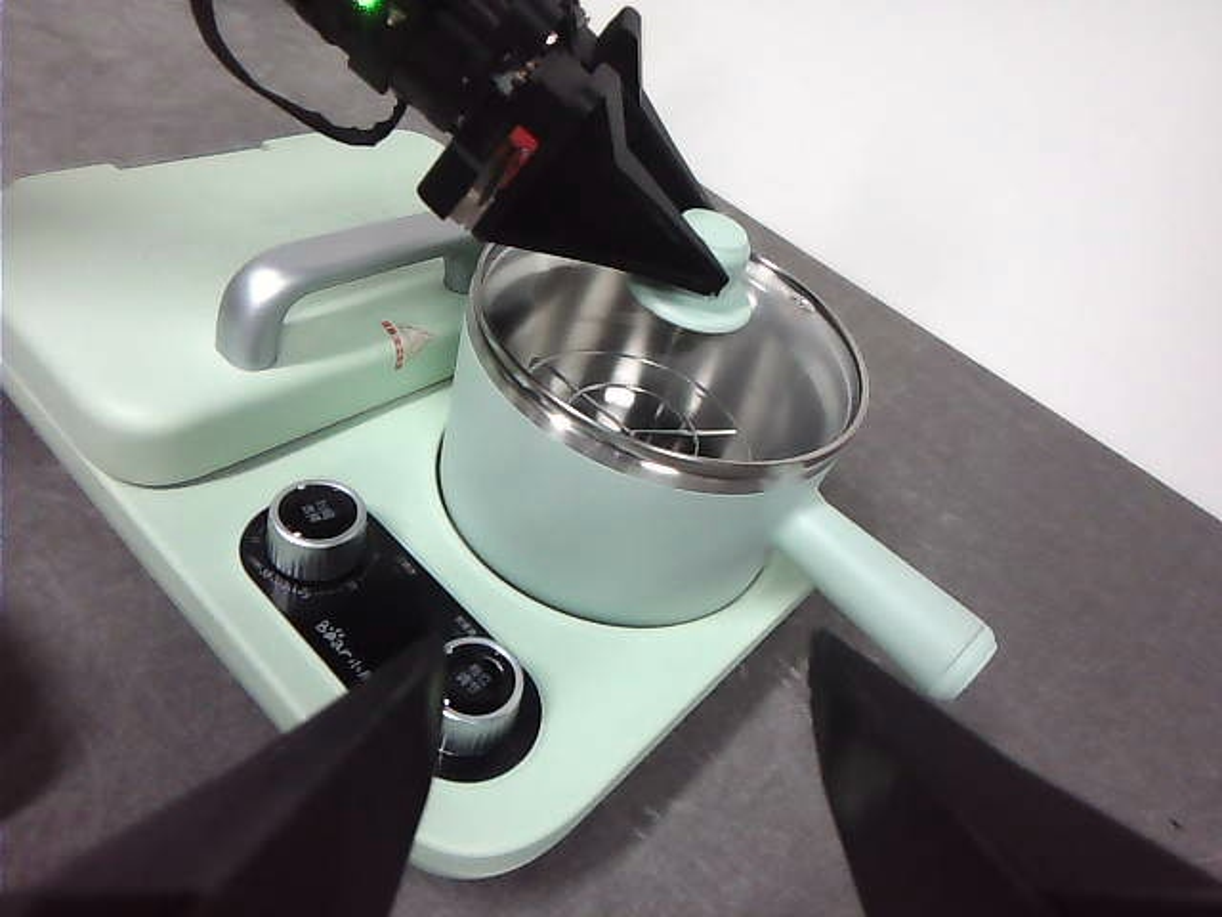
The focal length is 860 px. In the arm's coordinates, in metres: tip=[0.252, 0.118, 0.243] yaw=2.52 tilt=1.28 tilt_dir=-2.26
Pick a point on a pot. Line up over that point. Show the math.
Pot: pixel (611, 518)
Going straight down, the gripper lands: below the picture
Offset right in the picture ≈ 0.019 m
Offset up in the picture ≈ 0.139 m
Picture right, in the arm's axes = (cos(yaw), sin(yaw)) = (cos(2.52), sin(2.52)) = (-0.813, 0.582)
Picture up, in the arm's axes = (-sin(yaw), cos(yaw)) = (-0.582, -0.813)
Move = offset right × picture right + offset up × picture up = 0.019 × (-0.813, 0.582) + 0.139 × (-0.582, -0.813) = (-0.096, -0.102) m
Goal = tip + move = (0.252, 0.118) + (-0.096, -0.102) = (0.156, 0.016) m
Distance to move = √((-0.096)² + (-0.102)²) = 0.140 m
Lined up before moving (within 0.02 m)? 0.140 ≥ 0.02, so no
